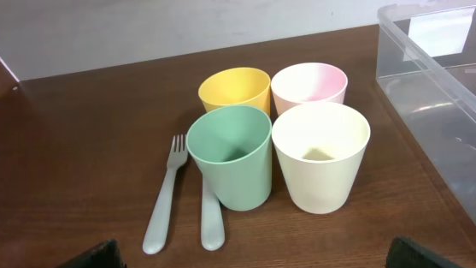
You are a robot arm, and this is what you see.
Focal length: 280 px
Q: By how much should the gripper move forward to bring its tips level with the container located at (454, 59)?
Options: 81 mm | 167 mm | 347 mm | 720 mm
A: 347 mm
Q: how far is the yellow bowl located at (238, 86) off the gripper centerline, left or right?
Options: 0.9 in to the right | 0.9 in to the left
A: 0.9 in to the left
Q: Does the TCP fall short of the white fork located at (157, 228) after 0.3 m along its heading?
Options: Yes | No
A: No
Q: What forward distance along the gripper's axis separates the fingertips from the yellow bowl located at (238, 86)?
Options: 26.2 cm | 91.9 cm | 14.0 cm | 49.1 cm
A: 26.2 cm
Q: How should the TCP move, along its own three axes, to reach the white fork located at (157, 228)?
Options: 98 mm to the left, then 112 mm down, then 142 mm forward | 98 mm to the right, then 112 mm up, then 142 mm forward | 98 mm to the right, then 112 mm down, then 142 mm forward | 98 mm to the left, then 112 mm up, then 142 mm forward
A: 98 mm to the left, then 112 mm down, then 142 mm forward
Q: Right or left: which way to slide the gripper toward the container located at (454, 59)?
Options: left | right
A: right
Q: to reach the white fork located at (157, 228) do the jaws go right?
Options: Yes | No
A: No
